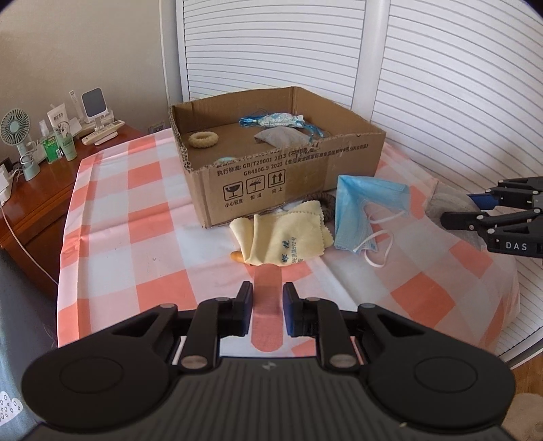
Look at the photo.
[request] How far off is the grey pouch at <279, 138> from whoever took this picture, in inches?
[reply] Depth: 14.1 inches.
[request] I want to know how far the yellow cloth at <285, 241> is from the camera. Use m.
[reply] It's roughly 0.249 meters from the lens.
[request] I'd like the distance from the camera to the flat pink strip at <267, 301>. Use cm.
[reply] Somewhere near 12.0 centimeters.
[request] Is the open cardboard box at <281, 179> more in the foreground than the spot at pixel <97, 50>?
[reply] Yes.
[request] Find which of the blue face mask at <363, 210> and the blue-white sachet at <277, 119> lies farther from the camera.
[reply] The blue-white sachet is the farther one.
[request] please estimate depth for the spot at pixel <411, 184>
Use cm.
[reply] Depth: 34.2 centimeters.
